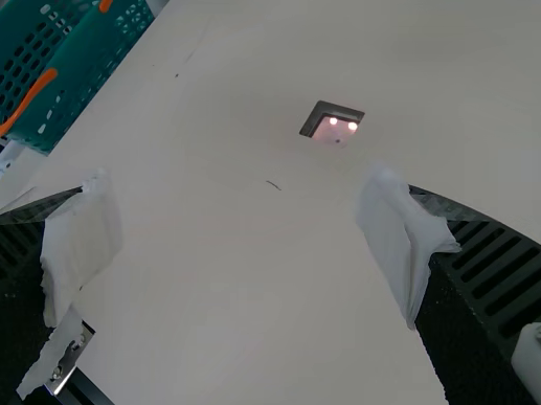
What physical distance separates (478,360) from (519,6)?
1.693ft

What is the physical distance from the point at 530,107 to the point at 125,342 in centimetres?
47.9

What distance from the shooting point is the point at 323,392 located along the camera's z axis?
356 mm

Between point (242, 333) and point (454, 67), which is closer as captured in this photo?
point (242, 333)

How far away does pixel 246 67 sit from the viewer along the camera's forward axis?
55.1cm

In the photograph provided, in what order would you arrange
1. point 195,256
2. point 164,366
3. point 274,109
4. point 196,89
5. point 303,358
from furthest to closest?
point 196,89 > point 274,109 > point 195,256 > point 164,366 > point 303,358

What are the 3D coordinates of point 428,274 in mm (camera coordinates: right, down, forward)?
(31, 14, 81)

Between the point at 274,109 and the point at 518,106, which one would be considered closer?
the point at 518,106

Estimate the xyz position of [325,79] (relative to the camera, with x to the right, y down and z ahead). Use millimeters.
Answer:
(67, -150, 498)

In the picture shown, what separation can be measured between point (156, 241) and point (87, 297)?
0.10 metres

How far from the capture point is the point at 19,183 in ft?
2.18

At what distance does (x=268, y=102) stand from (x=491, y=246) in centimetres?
45.9

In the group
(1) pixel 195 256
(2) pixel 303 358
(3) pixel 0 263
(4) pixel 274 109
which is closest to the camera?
(3) pixel 0 263

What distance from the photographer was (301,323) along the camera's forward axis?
38.7 centimetres

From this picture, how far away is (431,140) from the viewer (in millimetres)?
420

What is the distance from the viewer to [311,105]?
19.27 inches

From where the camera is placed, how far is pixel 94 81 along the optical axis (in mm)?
671

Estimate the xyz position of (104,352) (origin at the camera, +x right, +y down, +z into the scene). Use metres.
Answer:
(-0.180, 0.162, 0.441)

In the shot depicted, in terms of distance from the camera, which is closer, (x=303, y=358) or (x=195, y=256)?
(x=303, y=358)

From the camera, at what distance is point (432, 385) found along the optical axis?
0.33m

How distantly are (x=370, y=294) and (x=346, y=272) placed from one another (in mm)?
30

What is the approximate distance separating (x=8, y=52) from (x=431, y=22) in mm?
738

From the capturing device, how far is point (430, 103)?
439mm
